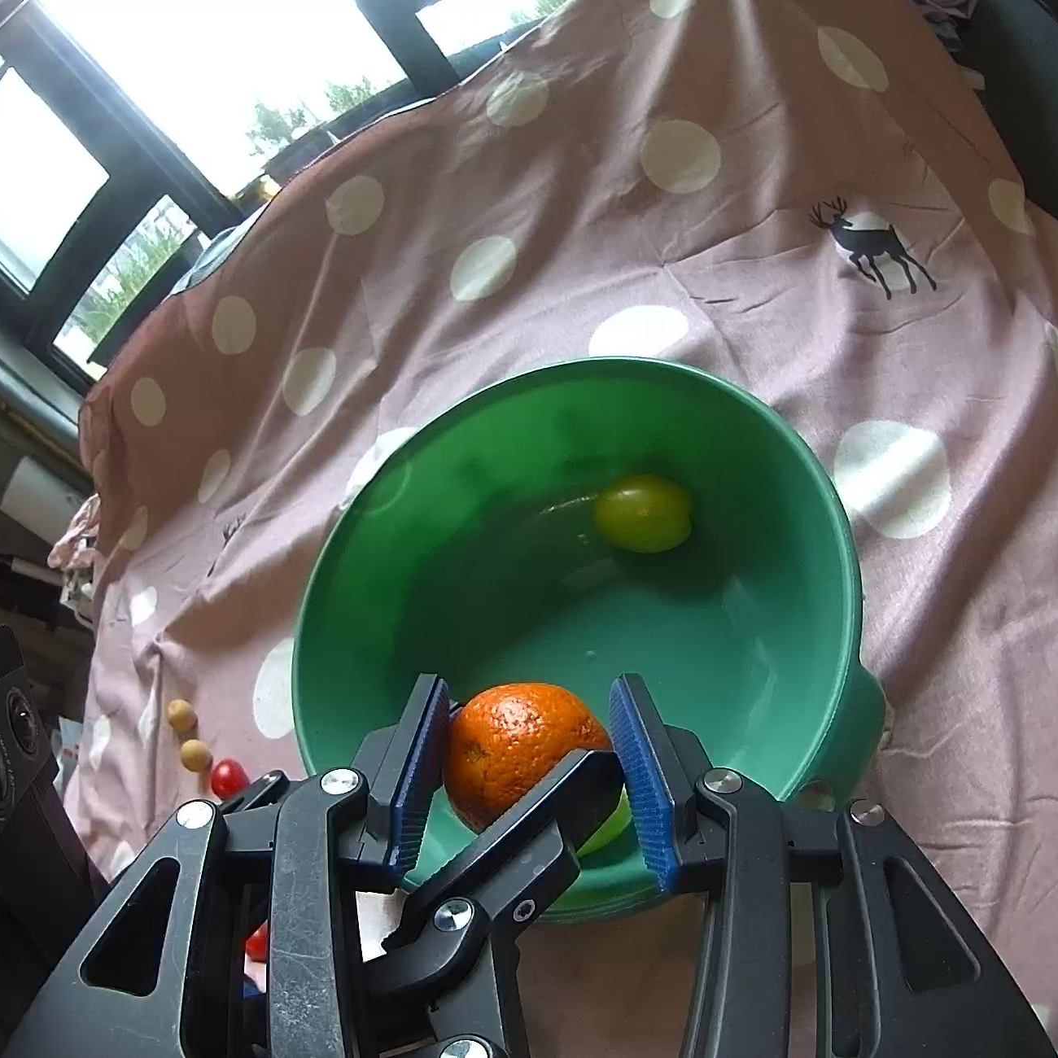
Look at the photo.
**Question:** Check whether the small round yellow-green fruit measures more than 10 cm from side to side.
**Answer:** No

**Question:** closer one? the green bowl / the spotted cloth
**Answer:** The closer one is the green bowl.

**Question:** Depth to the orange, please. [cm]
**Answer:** Estimated at 9.8 cm.

